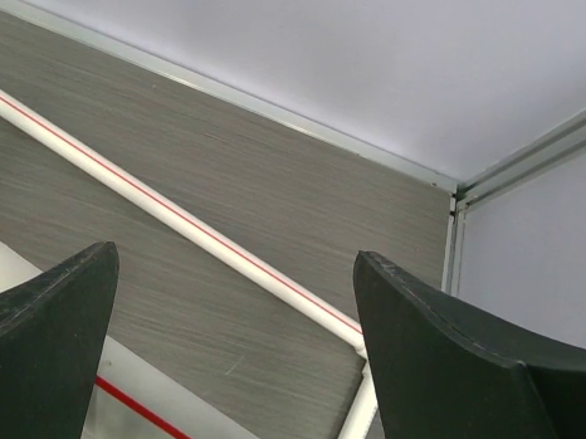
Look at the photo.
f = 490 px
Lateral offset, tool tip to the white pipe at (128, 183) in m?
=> left by 0.123
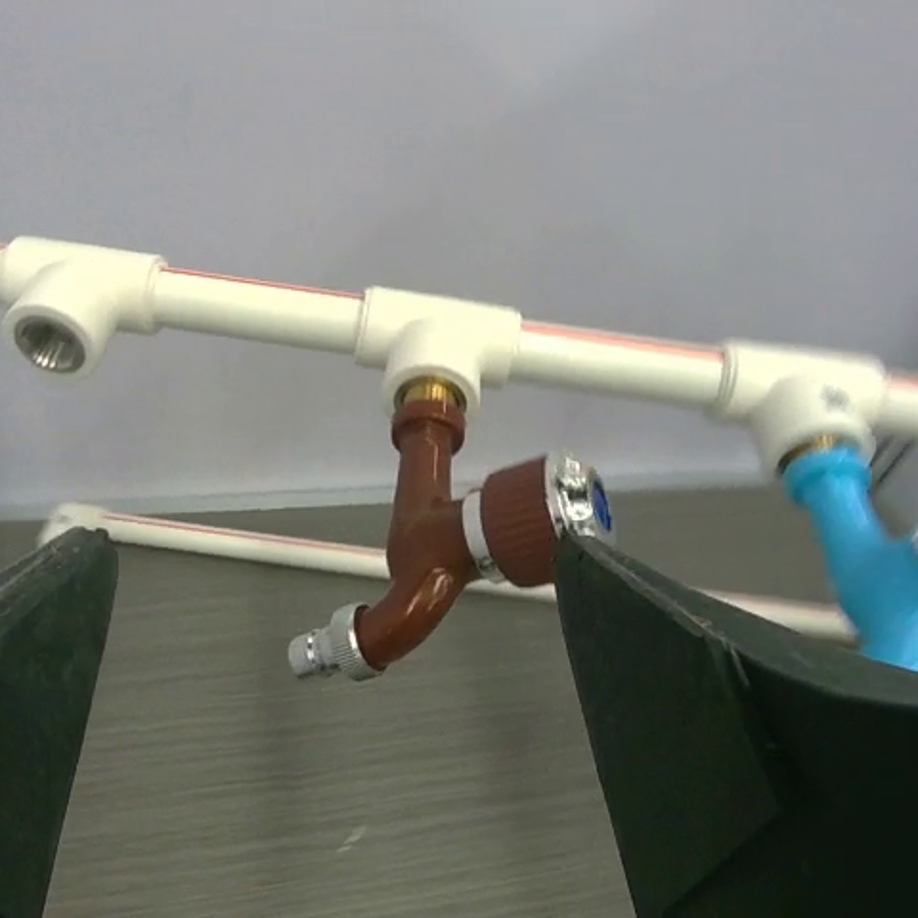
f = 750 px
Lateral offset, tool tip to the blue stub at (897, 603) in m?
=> right by 0.172
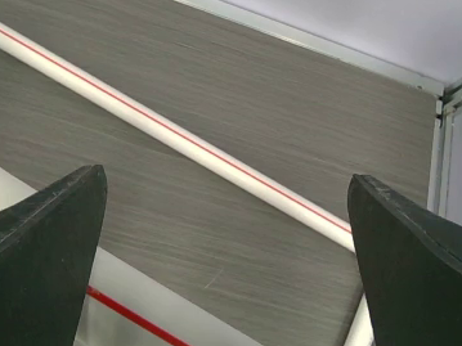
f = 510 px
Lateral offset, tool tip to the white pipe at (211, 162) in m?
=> left by 0.021
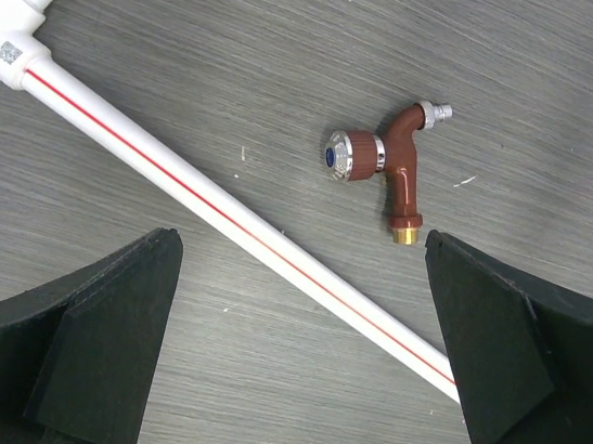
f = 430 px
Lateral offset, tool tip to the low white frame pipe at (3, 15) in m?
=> left by 0.178
